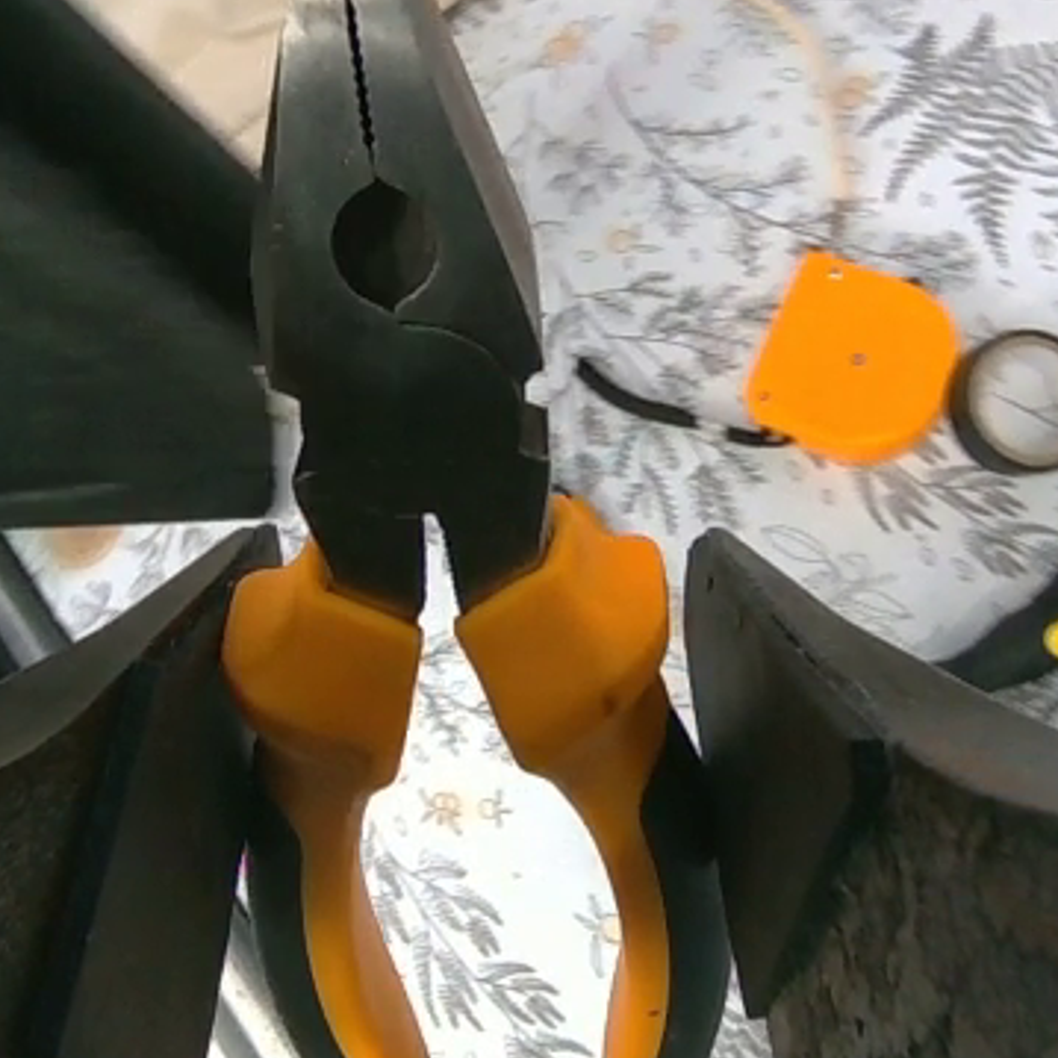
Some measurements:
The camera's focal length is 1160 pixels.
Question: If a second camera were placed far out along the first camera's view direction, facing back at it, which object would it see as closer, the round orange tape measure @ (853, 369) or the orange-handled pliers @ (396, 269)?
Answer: The round orange tape measure.

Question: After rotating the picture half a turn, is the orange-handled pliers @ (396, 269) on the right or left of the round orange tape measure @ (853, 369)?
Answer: Right.

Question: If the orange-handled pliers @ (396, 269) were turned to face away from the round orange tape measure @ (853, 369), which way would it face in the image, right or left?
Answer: Left.

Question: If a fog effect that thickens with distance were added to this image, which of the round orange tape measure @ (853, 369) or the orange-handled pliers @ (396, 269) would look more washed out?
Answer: The round orange tape measure.

